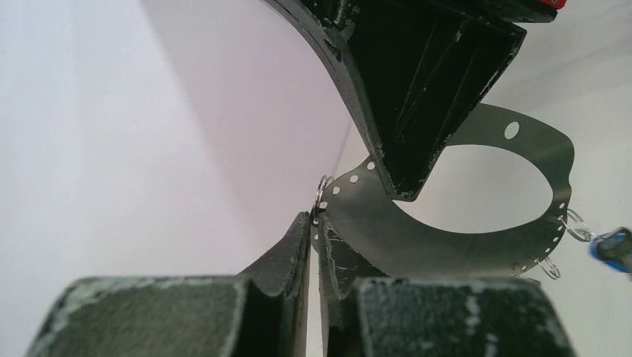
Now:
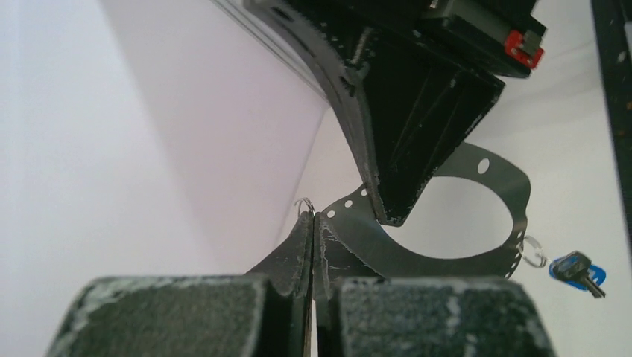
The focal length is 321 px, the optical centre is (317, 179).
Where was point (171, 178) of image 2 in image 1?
[213, 163]
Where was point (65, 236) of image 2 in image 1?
[122, 220]
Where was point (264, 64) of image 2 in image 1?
[299, 45]
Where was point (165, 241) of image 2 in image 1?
[209, 223]
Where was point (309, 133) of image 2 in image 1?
[346, 114]
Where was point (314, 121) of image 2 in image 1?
hidden
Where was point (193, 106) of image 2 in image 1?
[230, 93]
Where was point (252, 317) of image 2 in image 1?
on the gripper
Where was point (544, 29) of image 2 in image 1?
moved
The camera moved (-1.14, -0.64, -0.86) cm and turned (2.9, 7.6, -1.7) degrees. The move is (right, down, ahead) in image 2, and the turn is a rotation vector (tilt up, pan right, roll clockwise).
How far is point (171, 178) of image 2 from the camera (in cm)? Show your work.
Match in image 1: (213, 163)
Lens distortion: small
Without the rotation = (213, 163) rotated by (-2.9, -7.6, 1.7) degrees = (164, 175)
Parallax in x = 164 − 171 = -7 px, too small to triangulate
Depth by eye ≈ 72.9 cm
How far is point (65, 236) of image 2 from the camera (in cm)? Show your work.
Match in image 1: (122, 220)
Lens distortion: small
Without the rotation = (122, 220) rotated by (-2.9, -7.6, 1.7) degrees = (55, 234)
Parallax in x = 55 − 65 = -10 px
Pixels from centre = 55 − 317 = -262 px
Depth = (focal length × move right − pixels from centre × move ahead) ÷ parallax = (321 × (-1.14) − (-262) × (-0.86)) ÷ (-10) = (-365.94 − 225.32) ÷ (-10) = -591.26 ÷ (-10) = 59.1 cm
